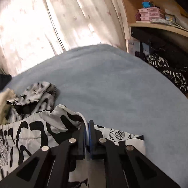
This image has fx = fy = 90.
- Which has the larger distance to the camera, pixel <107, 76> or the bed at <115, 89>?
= pixel <107, 76>
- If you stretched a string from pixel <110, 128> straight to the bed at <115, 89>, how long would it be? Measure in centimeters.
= 14.9
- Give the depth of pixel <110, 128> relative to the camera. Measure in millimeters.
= 204
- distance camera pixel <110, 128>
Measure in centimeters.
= 20.4
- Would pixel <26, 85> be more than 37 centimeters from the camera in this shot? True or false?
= True.
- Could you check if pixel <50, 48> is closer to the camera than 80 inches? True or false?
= True.
